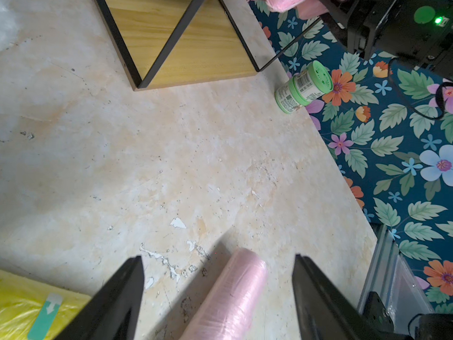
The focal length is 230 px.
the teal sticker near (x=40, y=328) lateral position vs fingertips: Left 4.6 inches
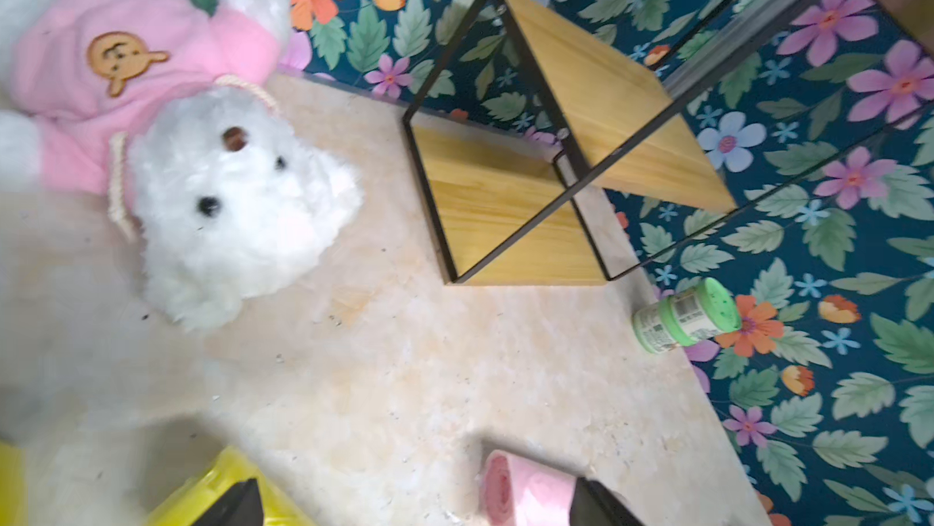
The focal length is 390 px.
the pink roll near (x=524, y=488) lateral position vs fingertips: Right 3.0 inches
